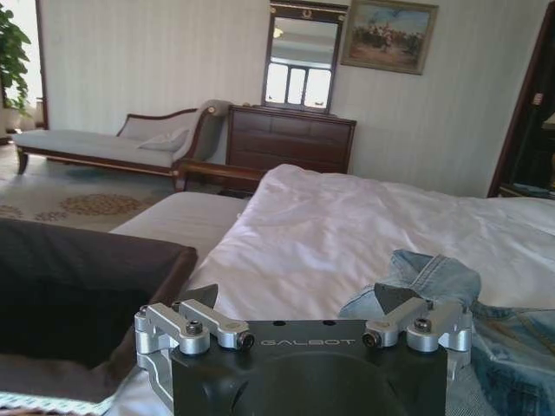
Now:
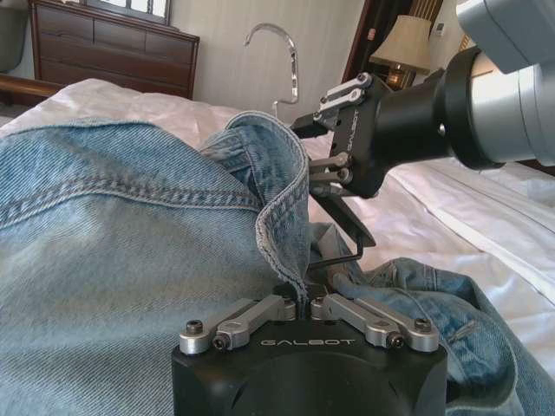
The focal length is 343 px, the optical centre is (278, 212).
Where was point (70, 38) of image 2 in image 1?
[254, 132]
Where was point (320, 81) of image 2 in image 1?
[476, 149]
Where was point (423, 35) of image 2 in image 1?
out of view
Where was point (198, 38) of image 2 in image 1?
[354, 122]
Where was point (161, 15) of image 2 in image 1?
[323, 106]
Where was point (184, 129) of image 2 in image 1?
[372, 205]
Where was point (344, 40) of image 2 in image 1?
[504, 108]
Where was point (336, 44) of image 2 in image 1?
[493, 113]
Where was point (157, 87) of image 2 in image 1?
[317, 165]
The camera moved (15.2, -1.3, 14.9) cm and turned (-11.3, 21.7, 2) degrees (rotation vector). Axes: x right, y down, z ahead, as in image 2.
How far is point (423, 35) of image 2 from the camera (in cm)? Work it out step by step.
In image 1: out of view, so can't triangulate
Depth ≈ 228.3 cm
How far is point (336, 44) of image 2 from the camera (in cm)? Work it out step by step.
In image 1: (493, 113)
Lens distortion: small
Corrected for the turn = (493, 113) rotated by (11.3, -21.7, -2) degrees = (345, 50)
Shift in x = 345 - 336 = 9 px, too small to triangulate
Depth ≈ 352.2 cm
